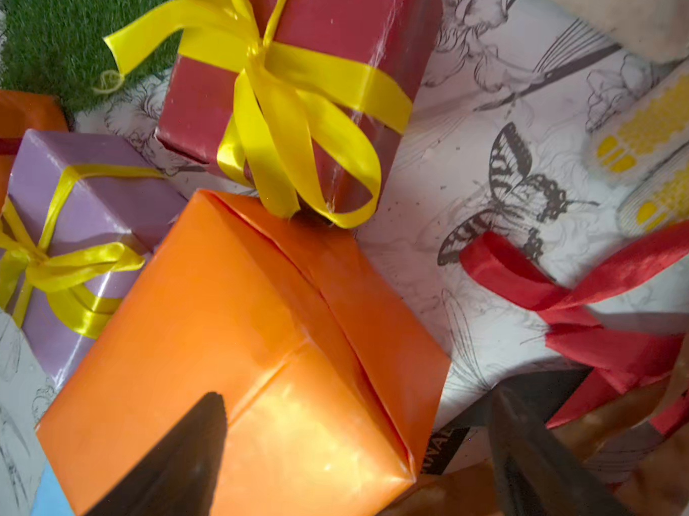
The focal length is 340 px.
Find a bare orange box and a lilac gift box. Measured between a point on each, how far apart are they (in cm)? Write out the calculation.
Bare orange box: at (260, 314), depth ≈ 13.7 cm
Lilac gift box: at (117, 209), depth ≈ 22.7 cm
Gap in the image plane ≈ 12.8 cm
Depth gap = 22.7 − 13.7 = 9.0 cm
Distance = √(gap in the image plane² + depth gap²) = √(12.8² + 9.0²) = 15.6 cm
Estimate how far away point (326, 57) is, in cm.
16.7
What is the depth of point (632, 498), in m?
0.170
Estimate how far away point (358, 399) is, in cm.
12.7
